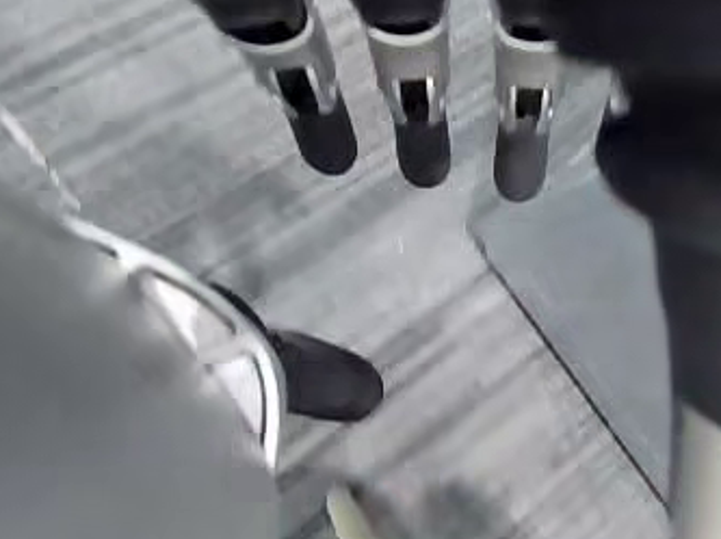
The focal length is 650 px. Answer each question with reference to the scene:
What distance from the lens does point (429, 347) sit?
24.25 inches

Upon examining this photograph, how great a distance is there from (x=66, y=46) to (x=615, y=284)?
475 mm

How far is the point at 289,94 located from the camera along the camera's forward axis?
13.3cm

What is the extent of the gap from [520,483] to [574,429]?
79mm

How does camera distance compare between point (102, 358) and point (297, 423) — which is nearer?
point (102, 358)

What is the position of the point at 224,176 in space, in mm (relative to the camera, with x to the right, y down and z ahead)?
(-113, -78, 603)

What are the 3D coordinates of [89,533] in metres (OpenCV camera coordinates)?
(-0.046, 0.046, 0.123)

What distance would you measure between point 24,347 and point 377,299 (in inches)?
19.51

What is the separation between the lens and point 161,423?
0.154 meters

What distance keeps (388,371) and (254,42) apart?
50.7cm

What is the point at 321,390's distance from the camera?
53.5 cm

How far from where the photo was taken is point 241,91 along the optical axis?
615 millimetres

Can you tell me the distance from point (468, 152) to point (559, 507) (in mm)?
367

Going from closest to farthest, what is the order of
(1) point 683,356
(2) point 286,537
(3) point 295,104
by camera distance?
(1) point 683,356
(3) point 295,104
(2) point 286,537

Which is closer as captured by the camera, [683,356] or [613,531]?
[683,356]

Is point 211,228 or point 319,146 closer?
point 319,146

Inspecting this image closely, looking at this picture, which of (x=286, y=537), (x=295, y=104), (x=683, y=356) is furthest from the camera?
(x=286, y=537)

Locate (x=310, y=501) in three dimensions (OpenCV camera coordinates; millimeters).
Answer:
(-43, 203, 579)

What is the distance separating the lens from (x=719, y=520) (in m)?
0.102

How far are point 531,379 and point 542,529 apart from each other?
149 millimetres

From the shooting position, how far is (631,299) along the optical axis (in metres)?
0.442

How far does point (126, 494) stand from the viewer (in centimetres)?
13.5

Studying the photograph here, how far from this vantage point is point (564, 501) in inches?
24.43
